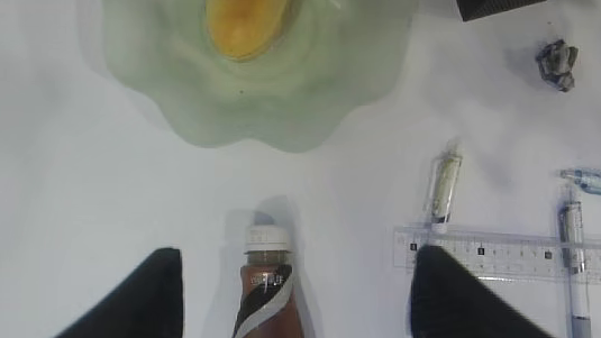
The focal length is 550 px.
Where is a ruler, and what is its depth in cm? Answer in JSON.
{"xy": [507, 257], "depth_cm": 41.4}
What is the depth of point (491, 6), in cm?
42.1
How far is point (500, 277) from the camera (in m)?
0.413
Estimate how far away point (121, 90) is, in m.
0.423
